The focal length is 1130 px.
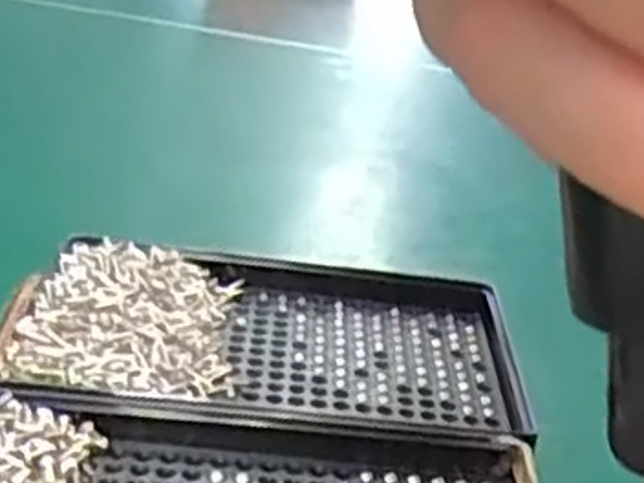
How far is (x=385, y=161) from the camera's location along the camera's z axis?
1.734 ft

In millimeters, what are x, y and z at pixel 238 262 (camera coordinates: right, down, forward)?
(-26, 7, 362)

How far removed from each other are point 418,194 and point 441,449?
224 millimetres

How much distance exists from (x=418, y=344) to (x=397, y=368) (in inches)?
0.73

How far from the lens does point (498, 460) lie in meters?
0.281

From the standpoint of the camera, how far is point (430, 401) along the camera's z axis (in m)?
0.313

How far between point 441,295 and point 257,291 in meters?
0.059

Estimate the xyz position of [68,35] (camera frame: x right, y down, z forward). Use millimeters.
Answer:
(-143, -118, 660)

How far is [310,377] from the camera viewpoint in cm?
31.5

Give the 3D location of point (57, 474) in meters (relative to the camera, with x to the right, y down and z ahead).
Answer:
(-0.057, 0.051, 0.255)

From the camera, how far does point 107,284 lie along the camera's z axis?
0.322 meters

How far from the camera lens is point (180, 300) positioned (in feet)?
1.093

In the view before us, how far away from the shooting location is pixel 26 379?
28.0 centimetres

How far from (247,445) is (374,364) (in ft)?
0.190

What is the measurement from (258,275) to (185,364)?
0.063 m

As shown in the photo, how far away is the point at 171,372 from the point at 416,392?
6.7 cm

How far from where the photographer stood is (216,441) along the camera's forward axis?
11.00 inches

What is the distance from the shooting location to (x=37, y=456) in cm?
25.6
